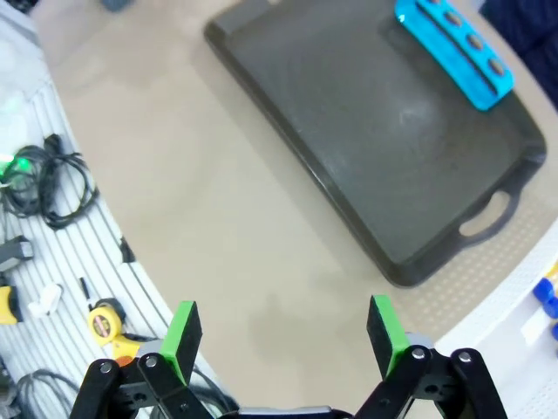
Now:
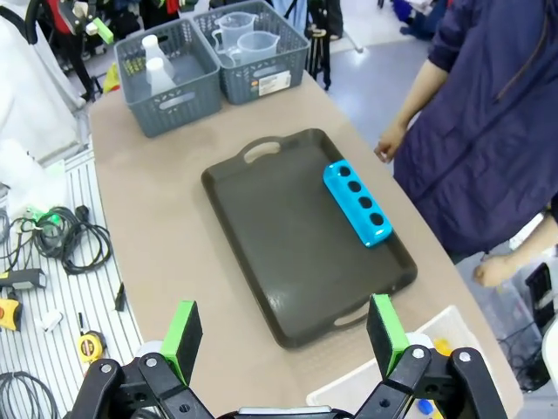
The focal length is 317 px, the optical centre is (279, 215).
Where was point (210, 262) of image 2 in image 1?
[247, 163]
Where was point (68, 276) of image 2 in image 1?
[55, 233]
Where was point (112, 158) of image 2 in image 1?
[70, 56]
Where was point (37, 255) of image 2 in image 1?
[15, 219]
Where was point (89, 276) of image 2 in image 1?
[80, 224]
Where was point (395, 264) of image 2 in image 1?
[516, 134]
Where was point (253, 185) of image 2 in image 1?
[289, 32]
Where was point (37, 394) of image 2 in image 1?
[65, 394]
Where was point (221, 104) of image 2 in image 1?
out of view
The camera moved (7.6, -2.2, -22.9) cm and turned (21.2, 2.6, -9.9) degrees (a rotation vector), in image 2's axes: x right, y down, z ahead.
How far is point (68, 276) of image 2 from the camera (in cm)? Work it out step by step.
Same point in image 1: (55, 233)
Lens distortion: too large to triangulate
Depth ≈ 68.4 cm
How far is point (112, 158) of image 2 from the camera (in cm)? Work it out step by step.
Same point in image 1: (70, 56)
Lens distortion: too large to triangulate
Depth ≈ 68.1 cm
